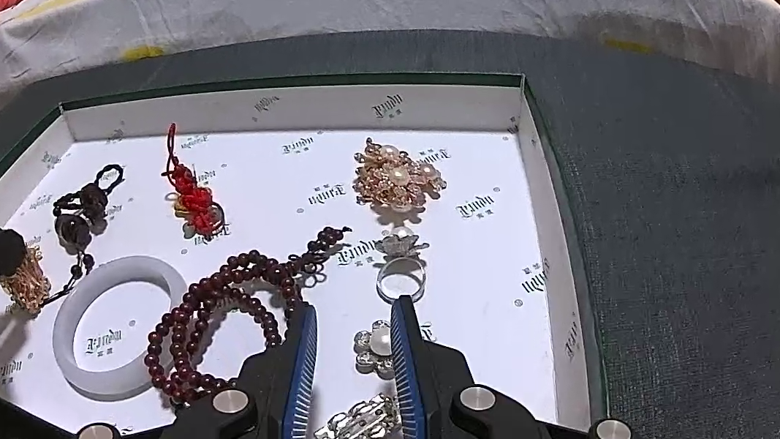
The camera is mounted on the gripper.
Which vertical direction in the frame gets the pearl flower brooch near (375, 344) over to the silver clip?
down

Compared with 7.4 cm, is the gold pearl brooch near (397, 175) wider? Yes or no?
No

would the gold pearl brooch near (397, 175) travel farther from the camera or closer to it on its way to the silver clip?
closer

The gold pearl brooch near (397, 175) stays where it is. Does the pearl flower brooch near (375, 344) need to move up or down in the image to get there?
up

